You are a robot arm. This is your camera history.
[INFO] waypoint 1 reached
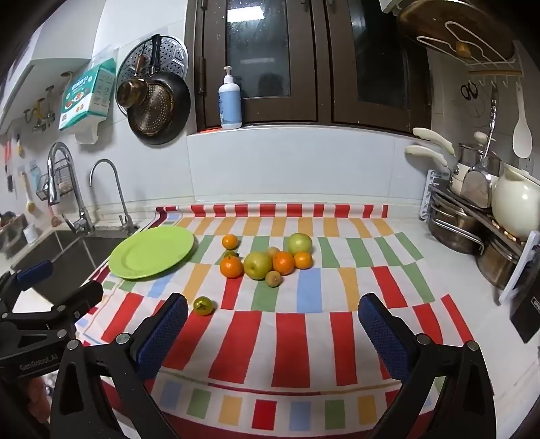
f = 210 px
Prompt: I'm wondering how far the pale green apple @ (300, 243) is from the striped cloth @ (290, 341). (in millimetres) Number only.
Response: 194

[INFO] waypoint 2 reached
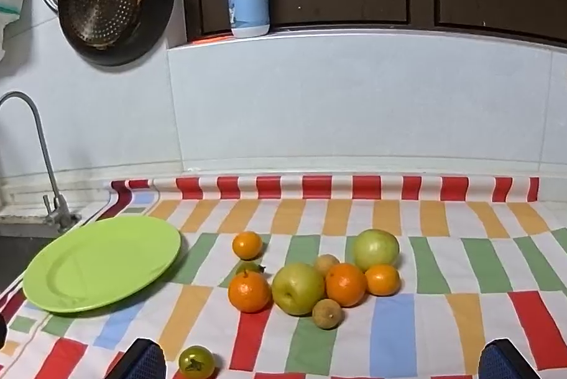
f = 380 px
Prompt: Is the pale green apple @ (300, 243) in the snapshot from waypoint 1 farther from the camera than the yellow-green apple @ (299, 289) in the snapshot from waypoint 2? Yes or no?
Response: yes

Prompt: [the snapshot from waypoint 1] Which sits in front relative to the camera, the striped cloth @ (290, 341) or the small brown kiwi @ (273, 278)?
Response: striped cloth

